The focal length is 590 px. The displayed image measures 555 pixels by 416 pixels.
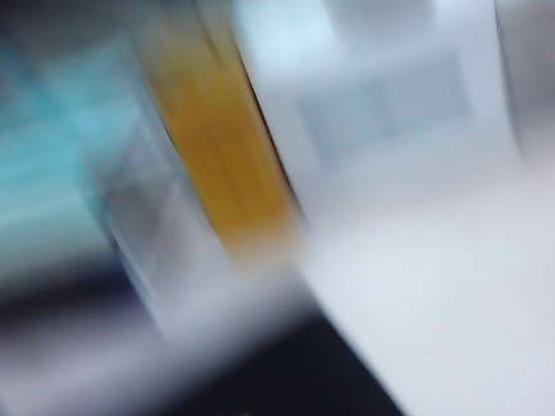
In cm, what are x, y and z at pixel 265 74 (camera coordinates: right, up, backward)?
(-0.9, 9.5, -41.7)

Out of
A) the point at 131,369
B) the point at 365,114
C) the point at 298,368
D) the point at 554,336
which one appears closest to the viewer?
the point at 554,336

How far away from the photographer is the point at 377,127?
44.2 centimetres

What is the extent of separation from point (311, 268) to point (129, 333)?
5.64 inches

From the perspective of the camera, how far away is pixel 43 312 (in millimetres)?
452

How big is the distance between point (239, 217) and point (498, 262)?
182mm

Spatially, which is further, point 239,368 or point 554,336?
point 239,368

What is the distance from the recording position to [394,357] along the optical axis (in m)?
0.337

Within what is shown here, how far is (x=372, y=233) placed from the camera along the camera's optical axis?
436mm

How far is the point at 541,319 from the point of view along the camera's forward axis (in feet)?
1.067

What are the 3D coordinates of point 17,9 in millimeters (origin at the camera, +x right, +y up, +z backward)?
(-187, 143, -427)

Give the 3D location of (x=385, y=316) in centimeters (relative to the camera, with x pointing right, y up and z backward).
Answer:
(6.7, -6.7, -36.5)

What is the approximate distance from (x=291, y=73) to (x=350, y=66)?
1.67 inches

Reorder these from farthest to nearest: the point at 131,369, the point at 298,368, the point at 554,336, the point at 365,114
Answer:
the point at 365,114 > the point at 131,369 > the point at 298,368 > the point at 554,336

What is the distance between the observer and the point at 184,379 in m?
0.381

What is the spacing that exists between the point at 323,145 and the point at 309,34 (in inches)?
3.28

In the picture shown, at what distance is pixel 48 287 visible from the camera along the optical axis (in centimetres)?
44.6

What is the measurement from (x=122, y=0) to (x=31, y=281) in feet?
0.718

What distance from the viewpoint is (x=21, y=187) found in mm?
445

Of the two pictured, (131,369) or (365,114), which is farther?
(365,114)

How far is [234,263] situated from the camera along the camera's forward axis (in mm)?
464

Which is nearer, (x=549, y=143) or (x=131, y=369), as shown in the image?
(x=131, y=369)

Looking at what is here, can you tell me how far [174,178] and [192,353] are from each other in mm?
184
